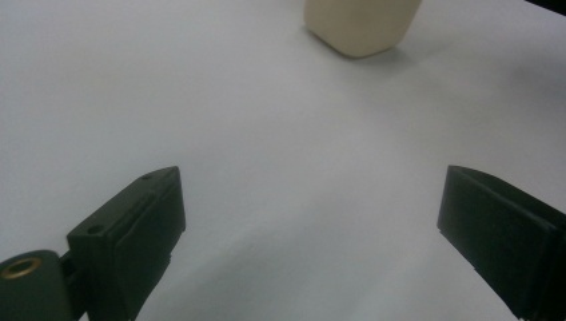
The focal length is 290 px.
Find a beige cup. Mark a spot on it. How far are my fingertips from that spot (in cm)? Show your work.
Where the fingertips would meet: pixel (308, 180), depth ≈ 11.4 cm
Beige cup: pixel (362, 26), depth ≈ 22.8 cm
Ahead = object depth - fingertip depth = 22.8 - 11.4 = 11.4 cm
Right of the fingertips ≈ 5.3 cm
Down from the fingertips ≈ -11.4 cm
Total distance = √(ahead² + right² + down²) = √(11.4² + 5.3² + (-11.4)²) = 17.0 cm
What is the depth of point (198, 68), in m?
0.22
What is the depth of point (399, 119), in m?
0.21
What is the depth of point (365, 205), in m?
0.16
